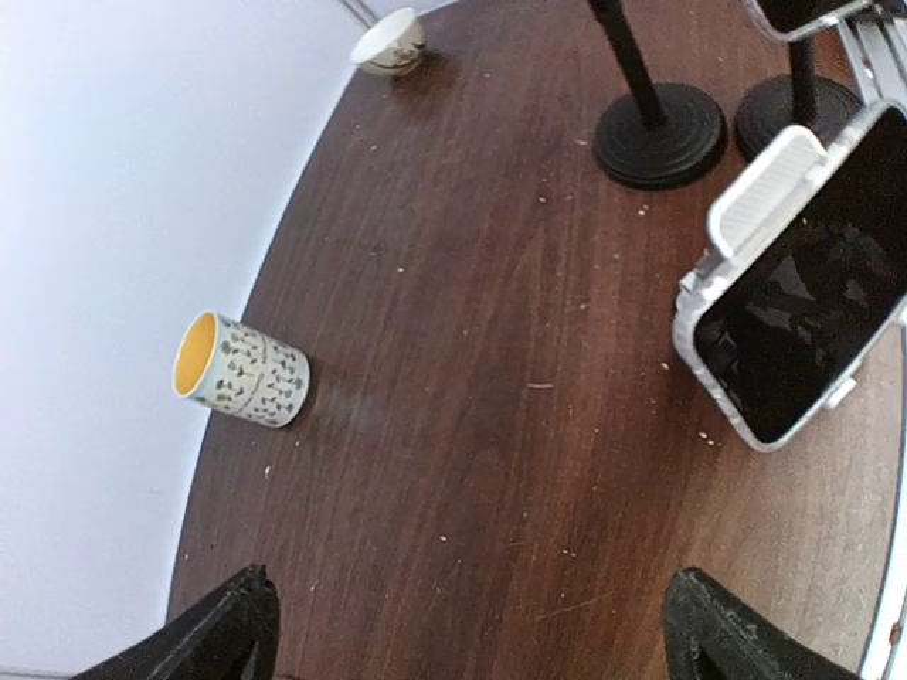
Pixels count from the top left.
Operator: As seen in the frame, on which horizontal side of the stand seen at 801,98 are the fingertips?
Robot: left
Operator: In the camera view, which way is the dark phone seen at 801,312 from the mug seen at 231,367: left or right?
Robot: right
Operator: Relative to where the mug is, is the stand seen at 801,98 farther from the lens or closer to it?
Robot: closer
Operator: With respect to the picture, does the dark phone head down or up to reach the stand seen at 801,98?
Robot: up
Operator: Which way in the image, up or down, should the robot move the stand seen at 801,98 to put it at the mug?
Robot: down
